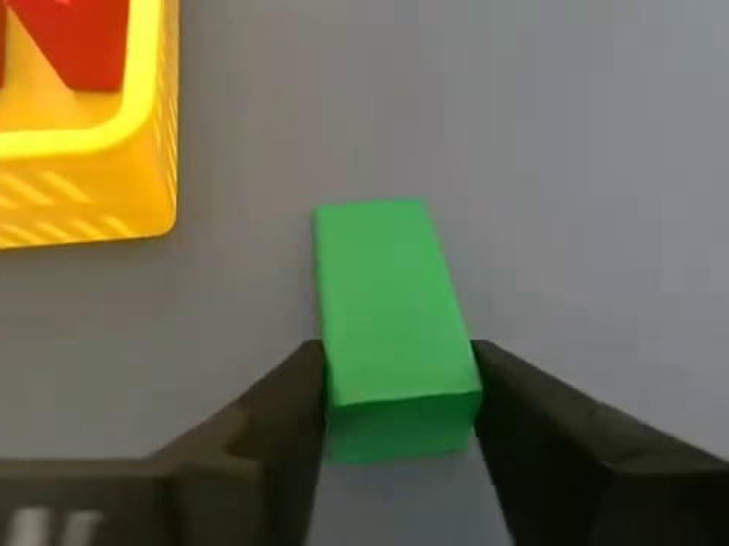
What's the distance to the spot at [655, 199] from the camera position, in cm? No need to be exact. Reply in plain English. Measured from the camera, the spot at [655, 199] is 14 cm away.
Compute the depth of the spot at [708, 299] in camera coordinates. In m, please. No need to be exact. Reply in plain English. Measured from the camera, the spot at [708, 299] is 0.13 m away.
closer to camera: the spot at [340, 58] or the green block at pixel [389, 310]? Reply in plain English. Of the spot at [340, 58] and the green block at pixel [389, 310], nearest the camera position is the green block at pixel [389, 310].
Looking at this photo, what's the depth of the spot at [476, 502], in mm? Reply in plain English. From where the picture was taken, the spot at [476, 502] is about 108 mm away.
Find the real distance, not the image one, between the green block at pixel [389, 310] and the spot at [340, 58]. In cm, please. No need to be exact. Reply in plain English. The real-world distance between the green block at pixel [389, 310] and the spot at [340, 58] is approximately 9 cm.
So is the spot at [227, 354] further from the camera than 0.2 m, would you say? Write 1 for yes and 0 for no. 0
